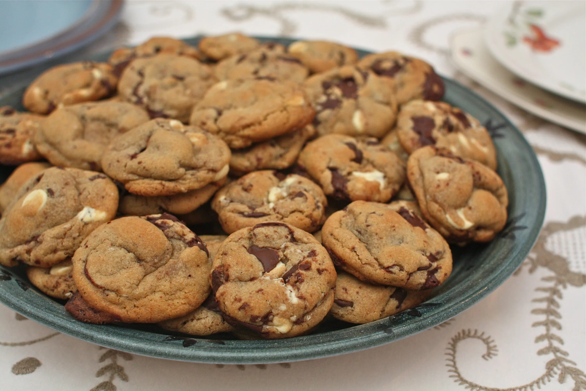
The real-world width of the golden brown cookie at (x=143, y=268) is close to 6.1 centimetres.
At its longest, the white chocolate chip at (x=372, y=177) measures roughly 1.9 centimetres.
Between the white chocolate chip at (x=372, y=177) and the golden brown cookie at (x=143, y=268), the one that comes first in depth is the golden brown cookie.
